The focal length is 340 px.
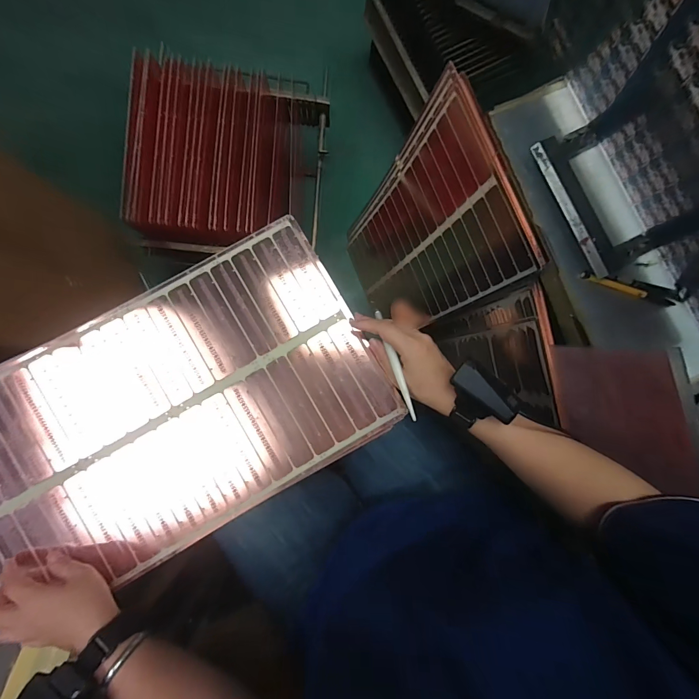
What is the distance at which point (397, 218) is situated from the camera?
0.752 meters

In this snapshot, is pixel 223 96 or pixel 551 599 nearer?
pixel 551 599

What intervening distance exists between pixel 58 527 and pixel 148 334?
0.260 metres

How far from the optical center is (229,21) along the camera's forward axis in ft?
4.002

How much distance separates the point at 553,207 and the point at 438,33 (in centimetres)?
52.8

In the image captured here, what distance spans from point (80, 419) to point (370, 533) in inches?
15.27

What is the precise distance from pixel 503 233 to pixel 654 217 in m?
0.176

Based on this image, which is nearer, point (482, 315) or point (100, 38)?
point (482, 315)

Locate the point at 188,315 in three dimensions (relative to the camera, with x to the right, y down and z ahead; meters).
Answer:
(-0.214, -0.045, 0.449)

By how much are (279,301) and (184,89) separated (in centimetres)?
55.1

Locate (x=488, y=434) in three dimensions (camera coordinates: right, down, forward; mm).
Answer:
(148, 91, 360)

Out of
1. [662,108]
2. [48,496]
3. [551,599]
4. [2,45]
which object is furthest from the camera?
[2,45]

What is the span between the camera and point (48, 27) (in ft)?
2.966

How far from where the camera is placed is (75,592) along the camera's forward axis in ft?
1.173

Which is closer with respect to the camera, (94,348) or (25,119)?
(94,348)

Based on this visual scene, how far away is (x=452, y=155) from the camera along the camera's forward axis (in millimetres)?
559

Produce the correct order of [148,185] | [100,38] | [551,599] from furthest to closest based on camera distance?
[100,38]
[148,185]
[551,599]

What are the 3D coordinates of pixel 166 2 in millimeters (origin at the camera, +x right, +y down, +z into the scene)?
(-631, -1197, 1167)

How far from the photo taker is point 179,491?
1.427 ft

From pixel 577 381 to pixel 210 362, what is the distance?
20.94 inches

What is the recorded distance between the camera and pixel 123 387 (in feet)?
1.429

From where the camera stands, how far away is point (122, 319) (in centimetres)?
43.8

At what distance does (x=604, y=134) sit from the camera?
1.489 ft
